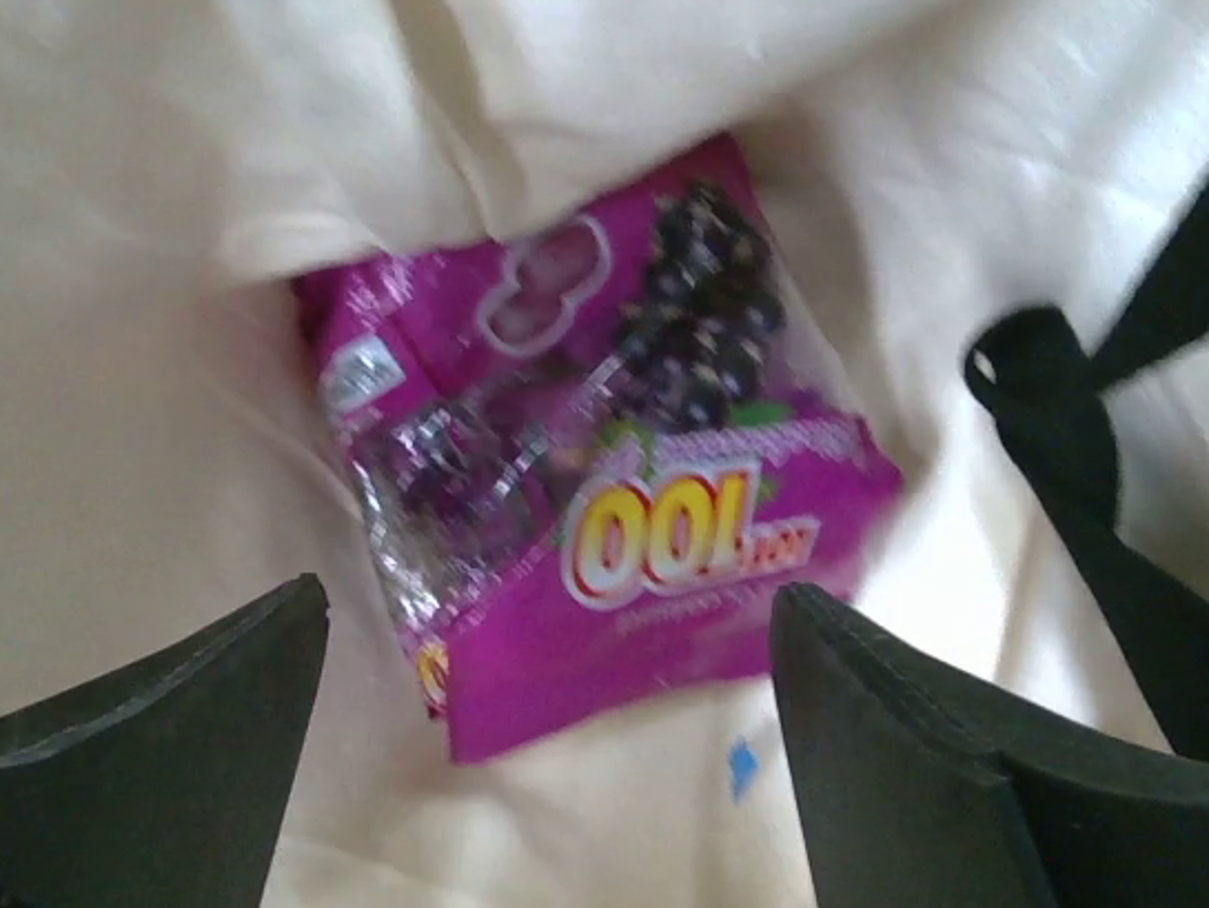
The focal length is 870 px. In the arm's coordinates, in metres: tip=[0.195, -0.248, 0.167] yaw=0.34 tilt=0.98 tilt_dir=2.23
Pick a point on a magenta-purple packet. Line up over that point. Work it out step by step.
Magenta-purple packet: pixel (606, 529)
Spot straight below the gripper: (710, 576)
Error right in the picture ≈ -0.019 m
Error up in the picture ≈ 0.013 m
Picture right, in the arm's axes = (cos(yaw), sin(yaw)) = (cos(0.34), sin(0.34)) = (0.943, 0.333)
Picture up, in the arm's axes = (-sin(yaw), cos(yaw)) = (-0.333, 0.943)
Move = error right × picture right + error up × picture up = -0.019 × (0.943, 0.333) + 0.013 × (-0.333, 0.943) = (-0.022, 0.006) m
New position = tip + move = (0.195, -0.248) + (-0.022, 0.006) = (0.173, -0.242) m
Length of the move = √((-0.022)² + 0.006²) = 0.023 m
Lined up already (within 0.02 m)? 0.023 ≥ 0.02, so no
